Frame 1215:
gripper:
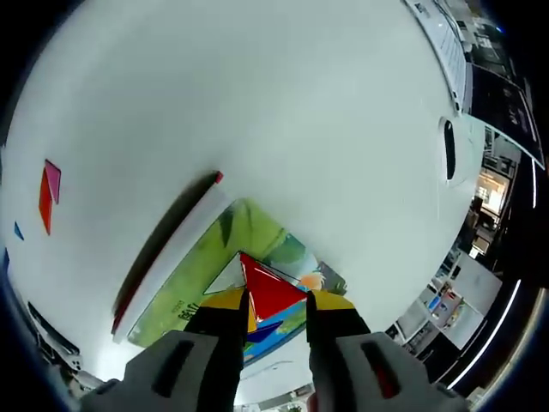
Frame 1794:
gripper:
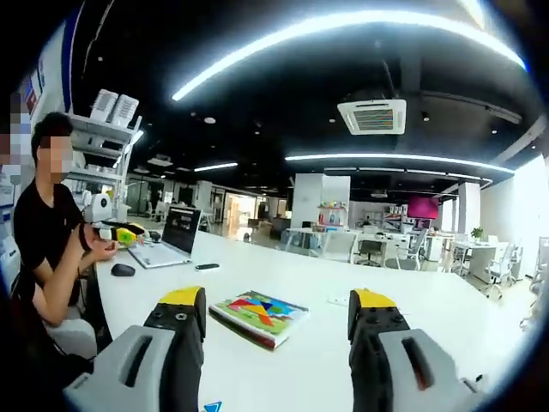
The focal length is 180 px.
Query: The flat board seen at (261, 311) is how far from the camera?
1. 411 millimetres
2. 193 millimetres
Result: 1
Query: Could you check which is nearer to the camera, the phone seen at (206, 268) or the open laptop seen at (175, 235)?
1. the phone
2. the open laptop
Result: 1
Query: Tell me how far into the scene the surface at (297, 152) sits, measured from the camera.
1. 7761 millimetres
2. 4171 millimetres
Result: 2
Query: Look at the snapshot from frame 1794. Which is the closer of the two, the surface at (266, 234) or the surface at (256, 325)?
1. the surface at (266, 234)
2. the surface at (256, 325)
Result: 2
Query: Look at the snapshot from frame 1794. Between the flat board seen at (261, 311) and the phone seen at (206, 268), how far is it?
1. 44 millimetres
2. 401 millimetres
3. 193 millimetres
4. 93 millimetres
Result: 2
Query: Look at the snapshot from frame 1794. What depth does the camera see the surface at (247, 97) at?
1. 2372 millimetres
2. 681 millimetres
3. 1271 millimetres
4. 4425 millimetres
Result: 1
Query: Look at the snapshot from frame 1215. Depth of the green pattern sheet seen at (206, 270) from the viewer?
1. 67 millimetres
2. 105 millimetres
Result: 2
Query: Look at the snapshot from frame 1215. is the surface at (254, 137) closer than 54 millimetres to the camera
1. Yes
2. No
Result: 2
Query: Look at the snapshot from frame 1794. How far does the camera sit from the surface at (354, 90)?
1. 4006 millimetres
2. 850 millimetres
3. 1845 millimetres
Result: 3
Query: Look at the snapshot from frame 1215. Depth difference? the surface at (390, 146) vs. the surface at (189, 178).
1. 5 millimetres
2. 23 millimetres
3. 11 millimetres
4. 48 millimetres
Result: 4
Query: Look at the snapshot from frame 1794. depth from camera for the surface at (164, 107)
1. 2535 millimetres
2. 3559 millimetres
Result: 1
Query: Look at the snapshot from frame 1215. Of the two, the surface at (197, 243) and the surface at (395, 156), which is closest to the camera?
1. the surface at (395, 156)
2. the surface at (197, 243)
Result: 2
